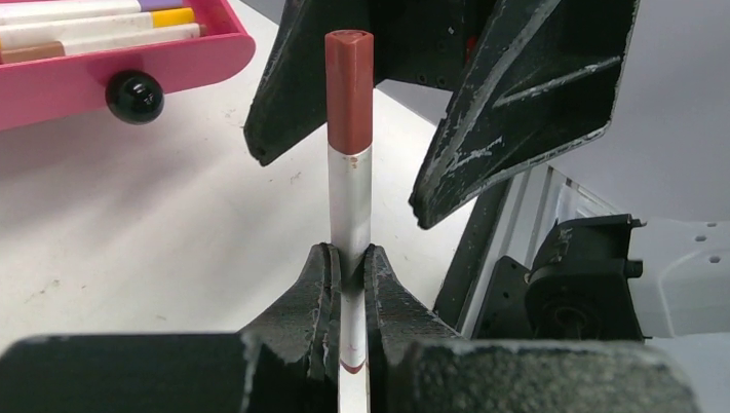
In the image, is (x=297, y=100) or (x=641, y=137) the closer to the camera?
(x=297, y=100)

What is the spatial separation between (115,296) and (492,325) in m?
0.295

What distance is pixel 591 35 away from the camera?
0.453 feet

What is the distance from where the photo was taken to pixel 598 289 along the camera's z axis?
275mm

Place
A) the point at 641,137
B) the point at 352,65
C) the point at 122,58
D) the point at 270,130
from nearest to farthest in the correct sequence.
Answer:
the point at 352,65, the point at 270,130, the point at 122,58, the point at 641,137

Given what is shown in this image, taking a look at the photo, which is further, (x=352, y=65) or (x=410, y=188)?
(x=410, y=188)

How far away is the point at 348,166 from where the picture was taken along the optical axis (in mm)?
122

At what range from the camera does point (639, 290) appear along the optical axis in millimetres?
265

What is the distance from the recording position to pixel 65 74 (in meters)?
0.222

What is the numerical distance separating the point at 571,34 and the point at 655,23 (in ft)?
1.419

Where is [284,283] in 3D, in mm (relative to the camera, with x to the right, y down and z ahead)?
(-62, 59, 347)

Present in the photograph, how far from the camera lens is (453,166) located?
11.4cm

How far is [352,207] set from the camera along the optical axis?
5.03 inches

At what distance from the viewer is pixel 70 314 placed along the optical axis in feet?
0.901

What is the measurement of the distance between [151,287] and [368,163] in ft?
0.797

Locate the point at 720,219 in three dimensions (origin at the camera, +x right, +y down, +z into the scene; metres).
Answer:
(0.443, 0.016, 0.554)

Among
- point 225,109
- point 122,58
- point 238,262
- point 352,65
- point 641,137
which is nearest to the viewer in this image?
point 352,65

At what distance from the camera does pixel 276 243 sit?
0.365m

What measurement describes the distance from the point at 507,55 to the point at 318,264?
73 mm

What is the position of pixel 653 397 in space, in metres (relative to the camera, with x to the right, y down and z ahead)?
(0.020, 0.013, 0.031)

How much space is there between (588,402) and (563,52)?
0.447 ft

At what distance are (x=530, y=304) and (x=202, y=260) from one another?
23.8 cm

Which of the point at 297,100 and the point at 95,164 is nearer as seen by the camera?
the point at 297,100
